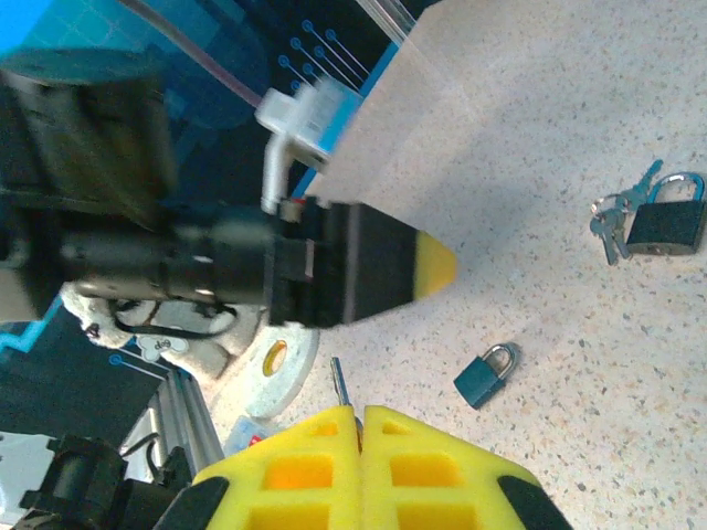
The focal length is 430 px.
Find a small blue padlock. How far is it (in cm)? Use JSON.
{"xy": [479, 381], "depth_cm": 26.4}
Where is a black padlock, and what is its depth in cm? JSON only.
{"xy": [666, 229], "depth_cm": 22.6}
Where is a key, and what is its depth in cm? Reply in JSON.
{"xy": [636, 195], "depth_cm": 25.7}
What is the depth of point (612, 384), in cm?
21.7
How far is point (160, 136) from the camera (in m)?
0.194
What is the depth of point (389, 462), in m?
0.068
